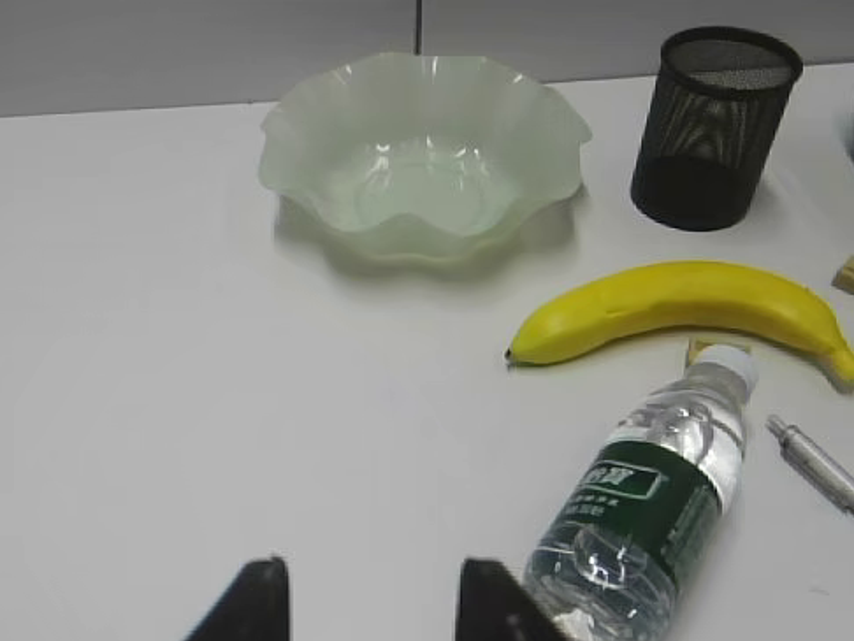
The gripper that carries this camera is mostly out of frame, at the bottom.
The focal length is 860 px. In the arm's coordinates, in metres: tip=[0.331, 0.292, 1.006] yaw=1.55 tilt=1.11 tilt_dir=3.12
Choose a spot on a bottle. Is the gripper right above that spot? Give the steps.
Bottle: at (649, 510)
Going straight down, the gripper lands: below the image
Error right in the image ≈ 0.121 m
Error up in the image ≈ 0.151 m
Image right, in the arm's axes = (cos(yaw), sin(yaw)) = (cos(1.55), sin(1.55)) = (0.021, 1.000)
Image up, in the arm's axes = (-sin(yaw), cos(yaw)) = (-1.000, 0.021)
Move = error right × image right + error up × image up = 0.121 × (0.021, 1.000) + 0.151 × (-1.000, 0.021) = (-0.148, 0.124) m
New position = tip + move = (0.331, 0.292) + (-0.148, 0.124) = (0.183, 0.416) m
Distance to move = √((-0.148)² + 0.124²) = 0.193 m
Lined up (within 0.02 m)? 0.193 ≥ 0.02, so no
